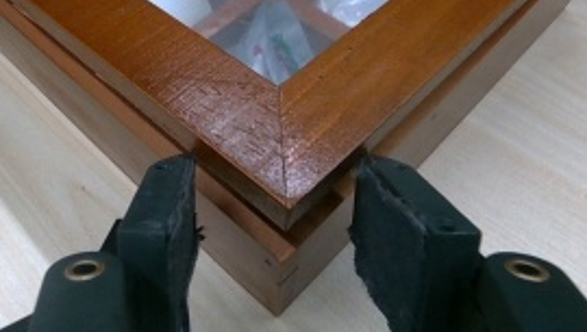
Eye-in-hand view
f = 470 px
Depth of pixel [127, 83] from the viewer?
Answer:
That's 9.6 centimeters.
From the camera's point of view, how much farther is pixel [364, 7] than pixel [409, 126]?
Answer:
Depth difference is 5.2 centimeters.
Give me the range from the camera to pixel [9, 274].
Answer:
The camera is 14.7 centimeters from pixel [9, 274].
I'm wondering how far pixel [379, 1] is from pixel [127, 83].
Answer:
10.0 centimeters
How much distance separates the camera from pixel [468, 131]?
Answer:
Roughly 18.9 centimeters.
